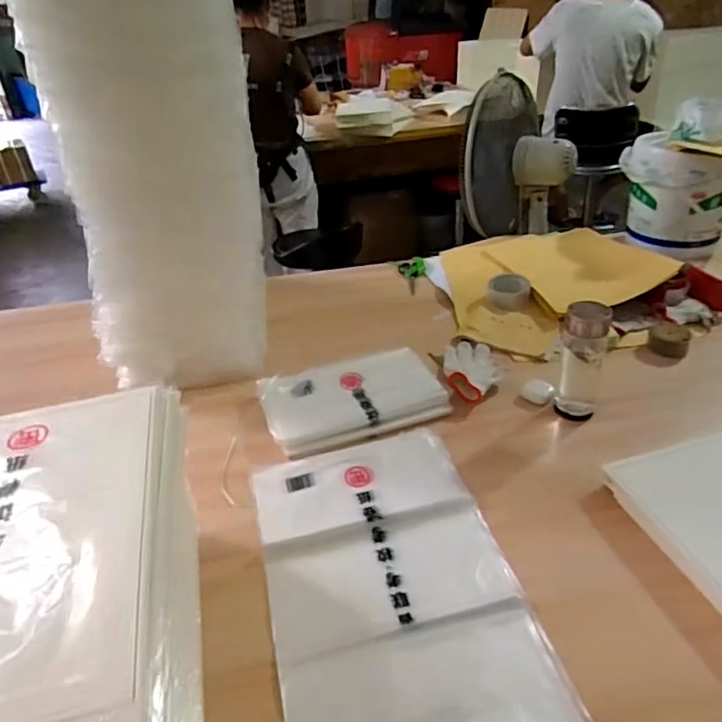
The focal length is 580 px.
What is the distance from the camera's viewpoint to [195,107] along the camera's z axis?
0.839 metres

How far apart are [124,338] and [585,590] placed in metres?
0.822

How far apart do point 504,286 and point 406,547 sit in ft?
2.233

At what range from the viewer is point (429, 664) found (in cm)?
61.4

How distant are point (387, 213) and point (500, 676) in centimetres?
250.7

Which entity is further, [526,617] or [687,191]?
[687,191]

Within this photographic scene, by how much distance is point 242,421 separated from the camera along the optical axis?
98.9 centimetres

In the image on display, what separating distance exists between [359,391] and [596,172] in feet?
6.536

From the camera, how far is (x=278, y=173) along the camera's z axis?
2.270 metres

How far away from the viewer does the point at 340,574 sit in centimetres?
72.1

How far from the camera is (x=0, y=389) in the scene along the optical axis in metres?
1.314

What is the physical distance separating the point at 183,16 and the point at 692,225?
112.0 centimetres

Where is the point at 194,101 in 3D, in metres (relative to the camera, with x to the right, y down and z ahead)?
(-0.241, -0.375, 0.836)

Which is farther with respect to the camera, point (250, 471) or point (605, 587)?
point (250, 471)

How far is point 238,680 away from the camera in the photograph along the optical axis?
0.615 m

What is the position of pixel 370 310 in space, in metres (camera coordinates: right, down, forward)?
(0.022, -0.114, 1.305)

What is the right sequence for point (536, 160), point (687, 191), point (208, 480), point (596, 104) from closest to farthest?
1. point (208, 480)
2. point (687, 191)
3. point (536, 160)
4. point (596, 104)

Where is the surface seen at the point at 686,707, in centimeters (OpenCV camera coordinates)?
(30.2, 32.2, 53.7)

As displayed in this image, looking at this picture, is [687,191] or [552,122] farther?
[552,122]

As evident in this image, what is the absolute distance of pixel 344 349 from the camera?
1.201m

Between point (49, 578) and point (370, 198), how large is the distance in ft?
8.517

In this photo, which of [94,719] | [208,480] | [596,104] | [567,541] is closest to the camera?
[94,719]

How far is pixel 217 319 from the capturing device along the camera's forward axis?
98.2cm
